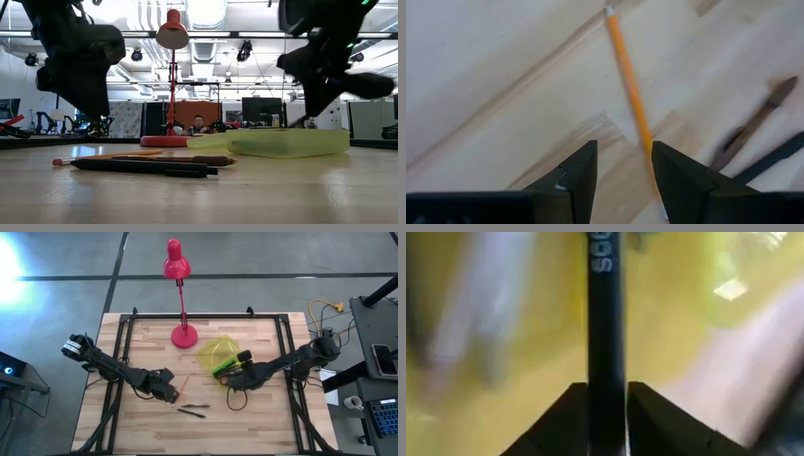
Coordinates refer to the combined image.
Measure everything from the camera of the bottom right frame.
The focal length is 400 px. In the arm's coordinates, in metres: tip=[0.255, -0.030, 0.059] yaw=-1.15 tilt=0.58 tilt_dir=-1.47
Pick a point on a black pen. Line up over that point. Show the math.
Black pen: at (602, 301)
Where the gripper would land: (506, 303)
Error right in the image ~ -0.003 m
Error up in the image ~ 0.031 m
Image right, in the arm's axes = (cos(yaw), sin(yaw)) = (cos(-1.15), sin(-1.15)) = (0.408, -0.913)
Image up, in the arm's axes = (-sin(yaw), cos(yaw)) = (0.913, 0.408)
Move = error right * image right + error up * image up = -0.003 * (0.408, -0.913) + 0.031 * (0.913, 0.408) = (0.027, 0.015) m
New position = tip + move = (0.255, -0.030) + (0.027, 0.015) = (0.282, -0.015) m
Distance to move = sqrt(0.027**2 + 0.015**2) = 0.031 m
Already lined up (within 0.02 m)? 0.031 >= 0.02, so no
